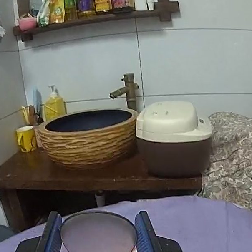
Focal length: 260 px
The camera depth at the surface at column 73, row 34 is 1.13 metres.
From where the picture was taken, the grey translucent plastic spoon at column 97, row 238 is about 0.11 metres away.
The purple flowered cloth at column 243, row 247 lies at roughly 0.42 metres from the camera.
In this image, the depth of the surface at column 143, row 98 is roughly 1.17 metres.
